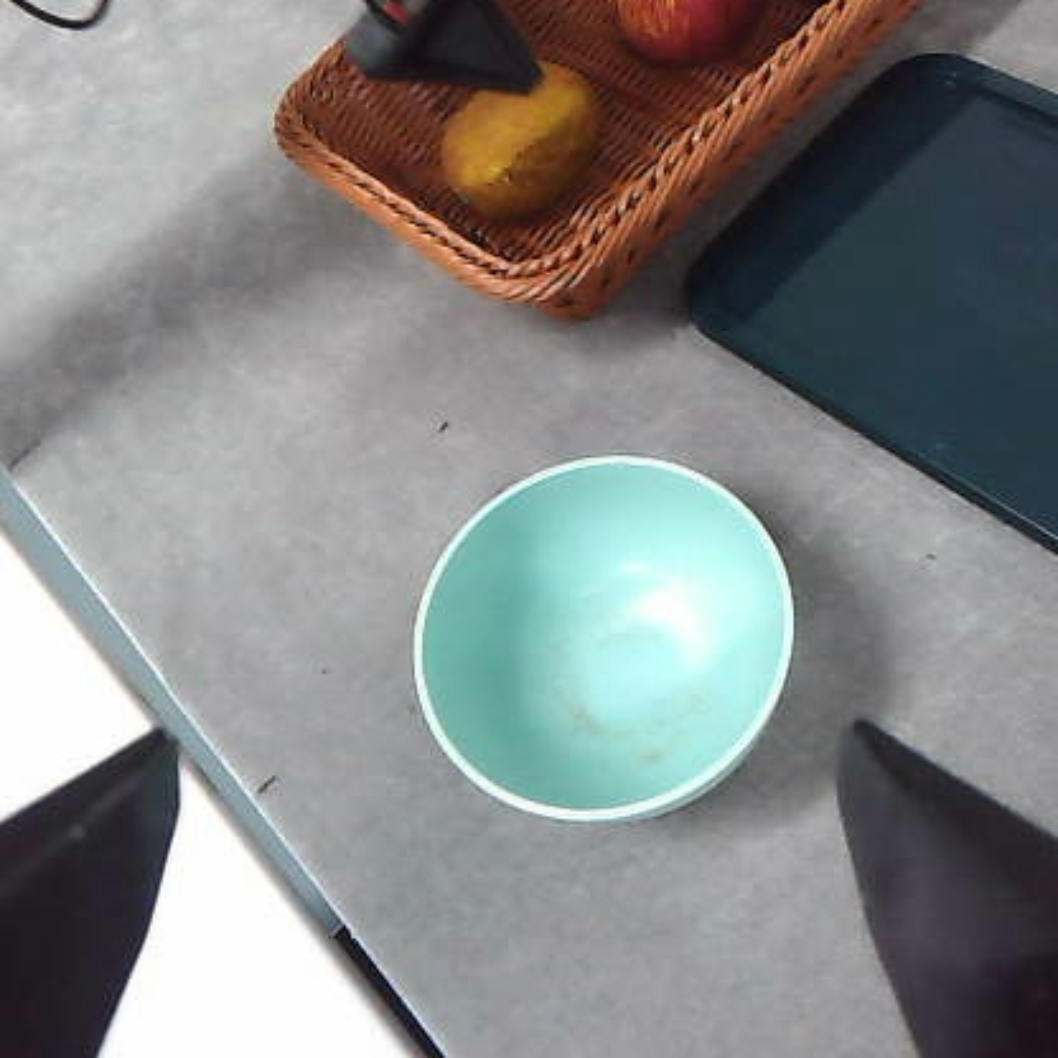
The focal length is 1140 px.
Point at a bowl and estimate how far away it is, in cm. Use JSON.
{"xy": [604, 637], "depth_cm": 41.0}
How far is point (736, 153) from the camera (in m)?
0.469
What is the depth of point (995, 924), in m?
0.090
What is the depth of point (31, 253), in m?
0.613
